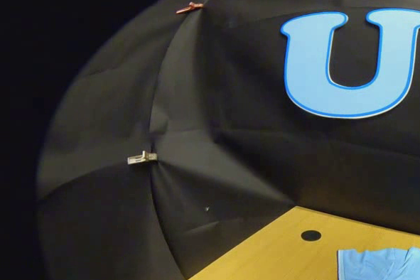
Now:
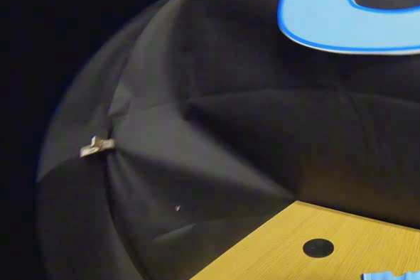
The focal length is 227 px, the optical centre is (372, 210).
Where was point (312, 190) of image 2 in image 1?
[307, 199]
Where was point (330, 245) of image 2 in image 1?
[318, 234]
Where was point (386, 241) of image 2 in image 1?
[355, 232]
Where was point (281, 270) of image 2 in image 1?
[282, 250]
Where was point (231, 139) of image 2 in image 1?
[251, 162]
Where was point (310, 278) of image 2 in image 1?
[302, 255]
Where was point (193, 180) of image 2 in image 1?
[222, 190]
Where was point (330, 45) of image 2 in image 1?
[317, 110]
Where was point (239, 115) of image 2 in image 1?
[259, 147]
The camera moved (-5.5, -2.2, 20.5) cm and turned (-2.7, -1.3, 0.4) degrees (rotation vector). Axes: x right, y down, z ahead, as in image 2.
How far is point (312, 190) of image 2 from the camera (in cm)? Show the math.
Match in image 1: (307, 199)
Lens distortion: small
With the camera's turn undone = (307, 199) rotated by (2.7, 1.3, -0.4) degrees = (312, 189)
Shift in y = 189 − 190 = -1 px, too small to triangulate
Estimated depth ≈ 43.0 cm
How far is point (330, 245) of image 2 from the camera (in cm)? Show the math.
Match in image 1: (318, 234)
Lens distortion: too large to triangulate
Estimated depth ≈ 36.5 cm
